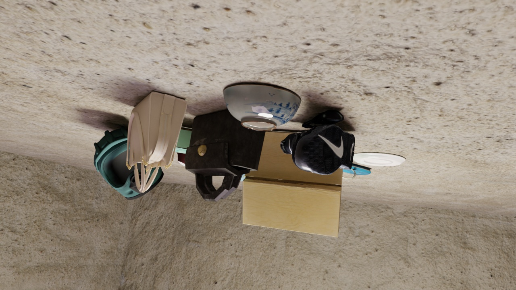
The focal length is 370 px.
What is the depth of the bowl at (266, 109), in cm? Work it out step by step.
Edge pixels: (223, 98), (300, 103)
Actual size ≈ 14.3 cm
Size in pixels = √((300 − 223)² + (103 − 98)²) = 77 px
Distance from the camera = focal length × actual size / size in pixels = 370 × 14.3 / 77 = 68.7 cm
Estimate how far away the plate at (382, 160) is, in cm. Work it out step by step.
Edge pixels: (353, 158), (405, 160)
Actual size ≈ 15.7 cm
Size in pixels = √((405 − 353)² + (160 − 158)²) = 52 px
Distance from the camera = focal length × actual size / size in pixels = 370 × 15.7 / 52 = 111.7 cm
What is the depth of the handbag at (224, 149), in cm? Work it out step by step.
Edge pixels: (224, 109), (224, 198)
Actual size ≈ 19.9 cm
Size in pixels = 198 − 109 = 89 px
Distance from the camera = focal length × actual size / size in pixels = 370 × 19.9 / 89 = 82.7 cm
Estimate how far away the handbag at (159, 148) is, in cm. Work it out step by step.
Edge pixels: (166, 93), (140, 193)
Actual size ≈ 22.3 cm
Size in pixels = √((166 − 140)² + (193 − 93)²) = 103 px
Distance from the camera = focal length × actual size / size in pixels = 370 × 22.3 / 103 = 80.1 cm
